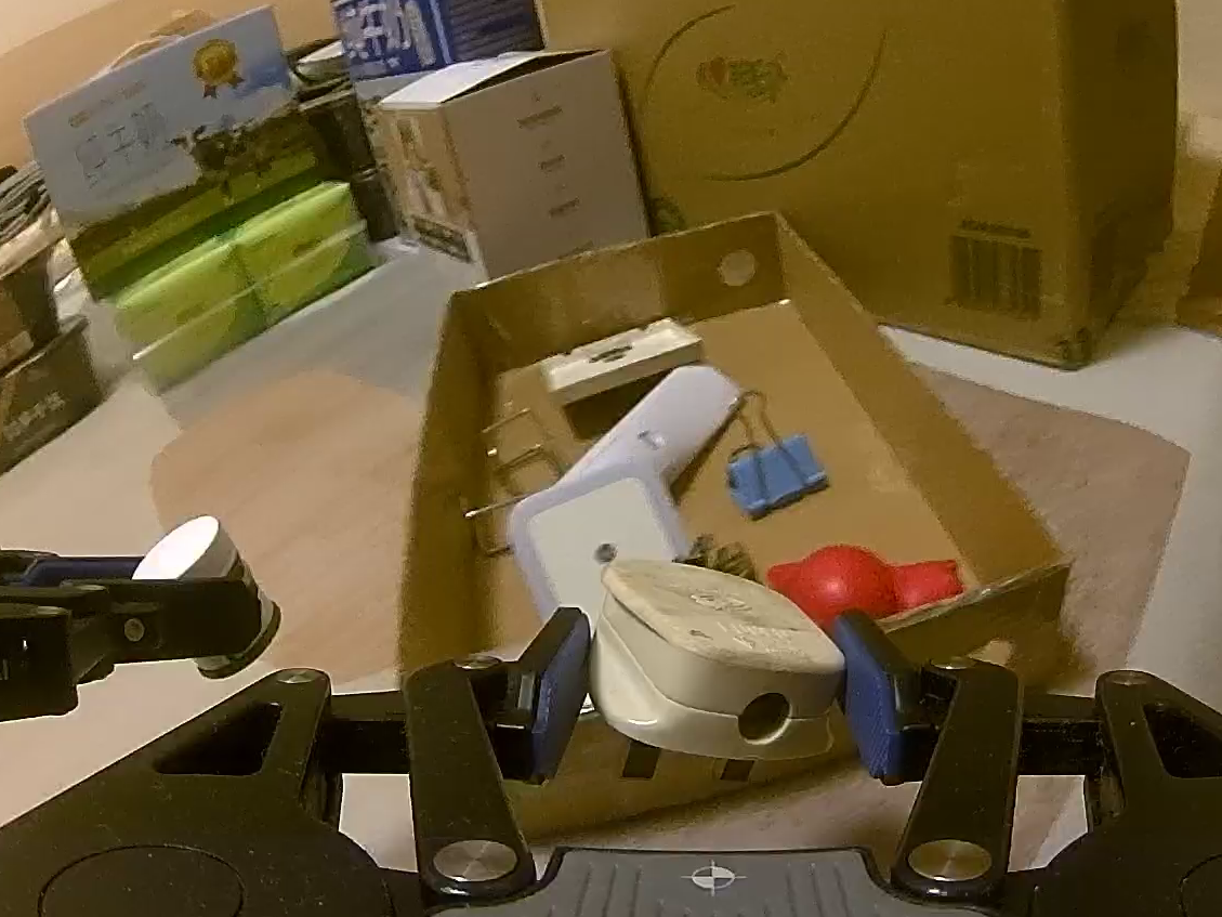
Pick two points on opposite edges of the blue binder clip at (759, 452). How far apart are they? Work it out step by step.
Real size ≈ 4.0 cm
Opposite edges: (727, 468), (803, 433)
Apparent size = sqrt((803 - 727)^2 + (468 - 433)^2) = 84 px
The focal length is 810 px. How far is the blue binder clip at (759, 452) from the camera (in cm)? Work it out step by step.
Distance from the camera = focal length * real size / apparent size = 810 * 4.0 / 84 = 38.6 cm
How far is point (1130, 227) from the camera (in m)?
0.446
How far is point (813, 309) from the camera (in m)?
0.475
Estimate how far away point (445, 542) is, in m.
0.330
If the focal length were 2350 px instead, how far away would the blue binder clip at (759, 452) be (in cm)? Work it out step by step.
Distance from the camera = focal length * real size / apparent size = 2350 * 4.0 / 84 = 111.9 cm
